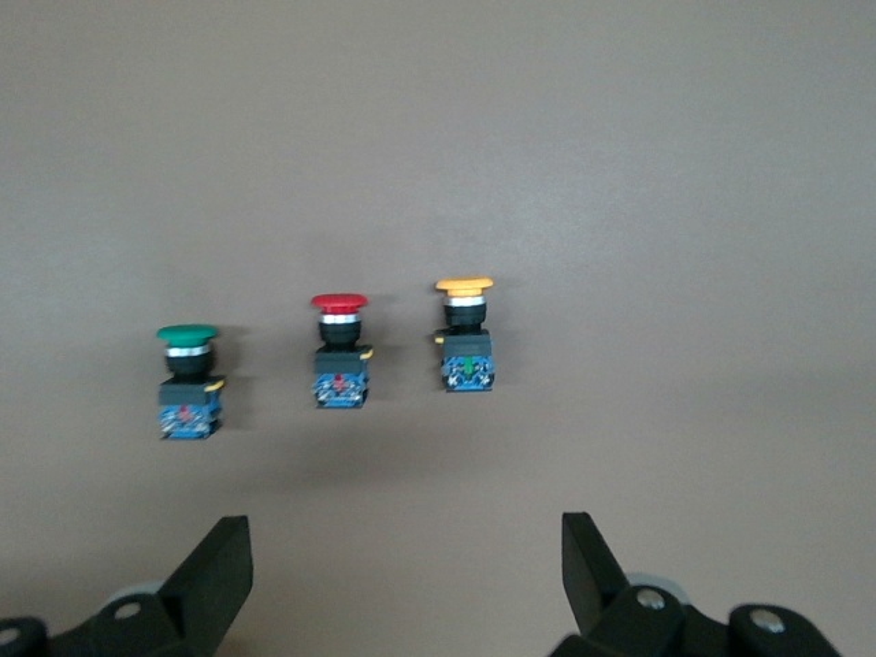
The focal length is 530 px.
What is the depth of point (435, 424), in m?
0.397
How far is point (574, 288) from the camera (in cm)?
38.7
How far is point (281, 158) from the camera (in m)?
0.375
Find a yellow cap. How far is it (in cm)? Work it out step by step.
Position in the image: (472, 286)
Edge pixels: (435, 286), (490, 286)
Apparent span = 490 − 435 = 55 px
Real span ≈ 3.8 cm
Distance from the camera = focal length × real span ÷ apparent span = 530 × 3.8 ÷ 55 = 36.6 cm
